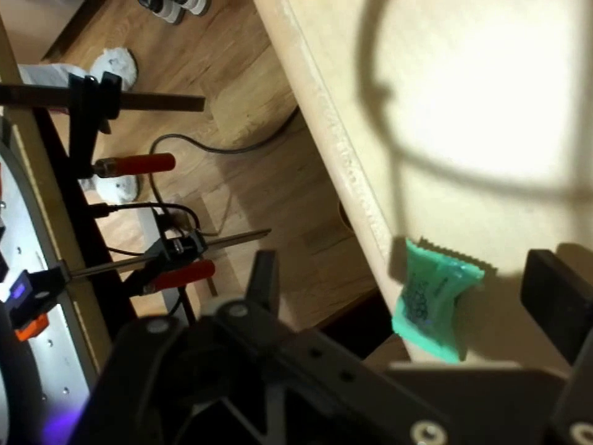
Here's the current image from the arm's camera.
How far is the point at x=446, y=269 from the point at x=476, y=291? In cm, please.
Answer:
~2.0 centimetres
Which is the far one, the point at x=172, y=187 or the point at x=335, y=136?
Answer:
The point at x=172, y=187
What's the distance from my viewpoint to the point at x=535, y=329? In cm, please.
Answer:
~18.5 centimetres
